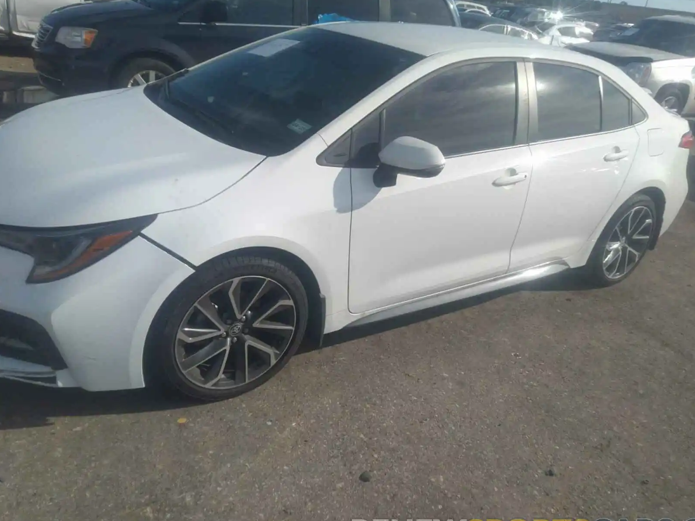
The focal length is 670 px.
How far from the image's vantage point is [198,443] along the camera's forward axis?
9.58 feet

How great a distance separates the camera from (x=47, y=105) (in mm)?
3808

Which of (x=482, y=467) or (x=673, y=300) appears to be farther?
(x=673, y=300)

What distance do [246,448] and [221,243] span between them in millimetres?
903

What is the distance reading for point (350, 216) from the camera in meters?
3.19

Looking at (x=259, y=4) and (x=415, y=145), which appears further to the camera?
(x=259, y=4)

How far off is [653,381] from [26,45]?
11.9 metres

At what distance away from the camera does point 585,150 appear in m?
4.14

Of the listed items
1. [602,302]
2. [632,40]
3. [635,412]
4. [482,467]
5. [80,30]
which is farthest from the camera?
[632,40]

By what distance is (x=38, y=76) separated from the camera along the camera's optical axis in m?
7.83

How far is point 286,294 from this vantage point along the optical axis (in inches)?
124

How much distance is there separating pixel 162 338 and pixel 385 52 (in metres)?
1.96

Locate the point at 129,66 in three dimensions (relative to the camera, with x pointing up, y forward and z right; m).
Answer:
(1.97, 6.81, -2.21)

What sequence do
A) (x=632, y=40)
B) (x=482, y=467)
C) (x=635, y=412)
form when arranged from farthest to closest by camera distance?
(x=632, y=40) → (x=635, y=412) → (x=482, y=467)

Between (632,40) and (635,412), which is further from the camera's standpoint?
(632,40)

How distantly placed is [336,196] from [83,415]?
4.95ft

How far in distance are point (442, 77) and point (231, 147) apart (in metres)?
1.21

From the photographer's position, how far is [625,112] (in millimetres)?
4469

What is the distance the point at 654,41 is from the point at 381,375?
1004 centimetres

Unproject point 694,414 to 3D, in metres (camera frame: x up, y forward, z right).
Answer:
(-0.84, 3.60, 1.89)

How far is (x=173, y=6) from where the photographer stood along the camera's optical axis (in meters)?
7.08

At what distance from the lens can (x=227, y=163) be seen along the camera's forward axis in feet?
9.95

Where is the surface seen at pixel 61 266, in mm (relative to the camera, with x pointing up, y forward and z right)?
(-22, 2650, -1127)
